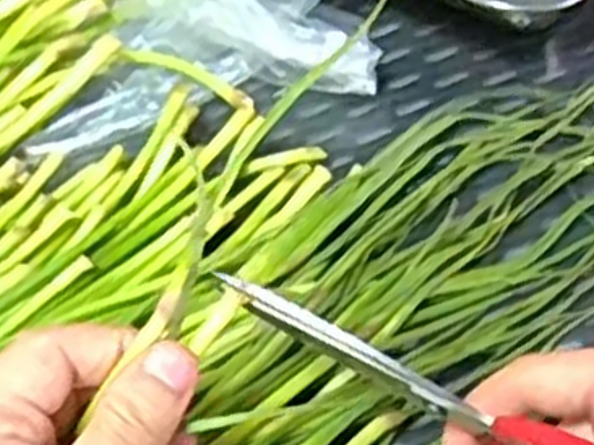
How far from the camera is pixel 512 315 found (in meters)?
0.410

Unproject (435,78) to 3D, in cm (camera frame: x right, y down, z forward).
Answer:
(6.2, -6.4, 48.8)

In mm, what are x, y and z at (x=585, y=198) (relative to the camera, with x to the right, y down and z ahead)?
(116, -10, 433)

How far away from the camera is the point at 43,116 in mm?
495

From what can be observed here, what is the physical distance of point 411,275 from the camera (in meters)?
0.419

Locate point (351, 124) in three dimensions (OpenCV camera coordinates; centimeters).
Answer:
(2.4, -4.3, 48.7)

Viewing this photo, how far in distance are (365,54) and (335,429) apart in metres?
0.171

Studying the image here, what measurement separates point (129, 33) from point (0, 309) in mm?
146

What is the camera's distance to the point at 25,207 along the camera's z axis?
466mm

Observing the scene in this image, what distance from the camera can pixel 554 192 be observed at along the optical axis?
43.5cm

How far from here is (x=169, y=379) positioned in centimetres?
32.3

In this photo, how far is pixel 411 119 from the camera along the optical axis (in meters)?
0.481

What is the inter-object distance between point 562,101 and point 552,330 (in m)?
0.113

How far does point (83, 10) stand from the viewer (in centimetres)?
49.9

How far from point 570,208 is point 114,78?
0.692 feet

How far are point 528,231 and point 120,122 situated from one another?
18.4 cm

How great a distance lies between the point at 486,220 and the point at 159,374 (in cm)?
16.8

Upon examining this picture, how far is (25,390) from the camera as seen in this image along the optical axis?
0.312 m
